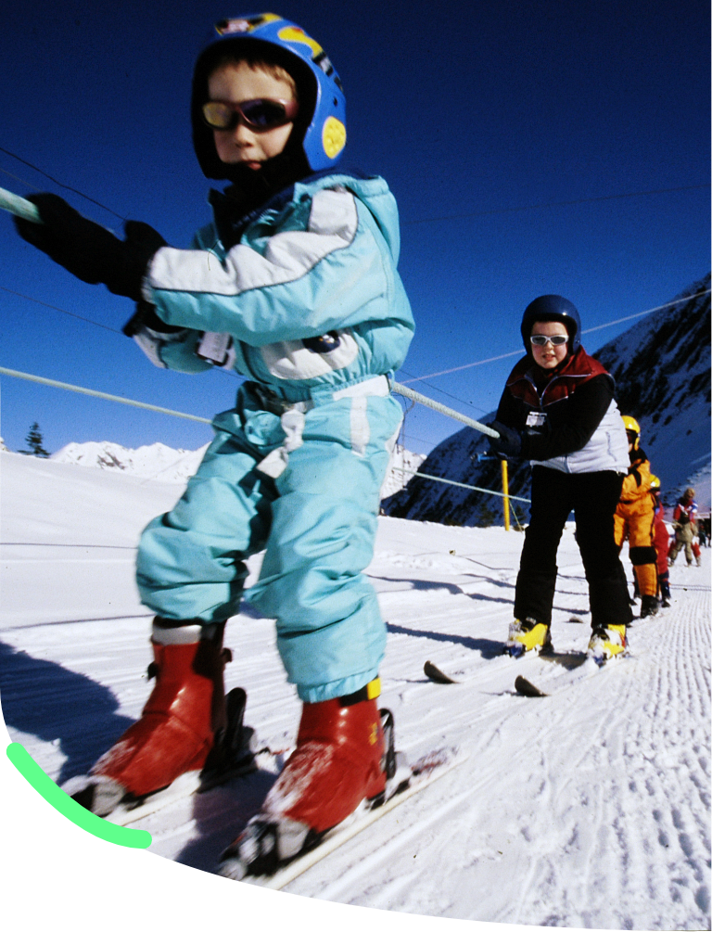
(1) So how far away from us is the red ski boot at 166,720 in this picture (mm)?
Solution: 928
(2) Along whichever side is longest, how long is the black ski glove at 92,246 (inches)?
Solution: 7.2
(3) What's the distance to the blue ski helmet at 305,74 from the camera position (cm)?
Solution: 106.7
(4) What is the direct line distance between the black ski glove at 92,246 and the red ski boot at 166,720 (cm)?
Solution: 63.7
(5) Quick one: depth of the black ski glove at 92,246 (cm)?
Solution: 86.0
